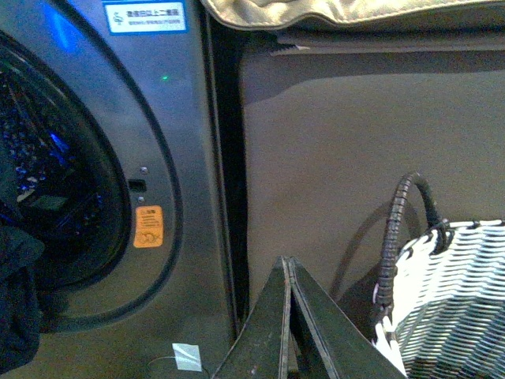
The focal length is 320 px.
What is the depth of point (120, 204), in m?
0.362
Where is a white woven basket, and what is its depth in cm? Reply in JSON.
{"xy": [450, 301], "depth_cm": 39.9}
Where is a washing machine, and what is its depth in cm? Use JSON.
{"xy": [181, 158], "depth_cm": 31.9}
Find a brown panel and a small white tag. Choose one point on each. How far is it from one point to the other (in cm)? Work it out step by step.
Brown panel: at (331, 141), depth ~ 31.3 cm
Small white tag: at (187, 354), depth ~ 49.3 cm
Difference across the image ~ 35.6 cm
Depth difference = 49.3 - 31.3 = 18.0 cm
Straight-line distance = sqrt(difference across the image**2 + depth difference**2) = sqrt(35.6**2 + 18.0**2) = 39.9 cm
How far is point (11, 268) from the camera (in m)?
0.363
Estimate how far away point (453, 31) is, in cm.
25.7
